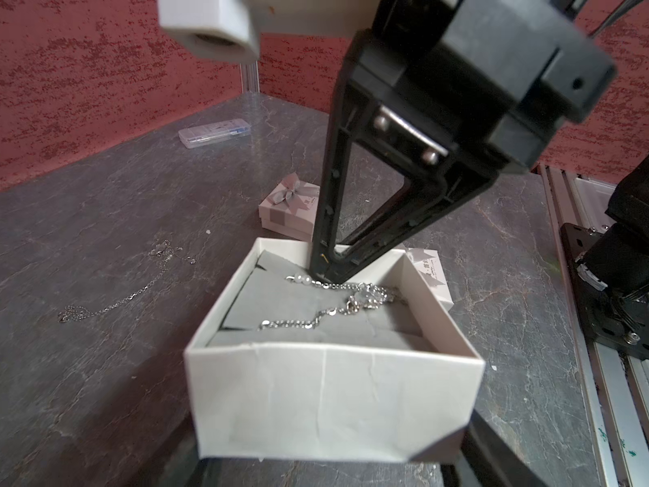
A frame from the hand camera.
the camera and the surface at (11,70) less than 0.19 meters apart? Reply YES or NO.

NO.

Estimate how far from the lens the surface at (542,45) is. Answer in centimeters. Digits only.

6.5

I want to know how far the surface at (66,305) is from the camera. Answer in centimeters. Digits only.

26.9

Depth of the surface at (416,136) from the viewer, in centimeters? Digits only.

8.9

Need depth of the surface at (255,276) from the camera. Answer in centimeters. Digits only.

11.5

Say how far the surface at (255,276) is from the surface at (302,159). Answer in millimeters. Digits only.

421

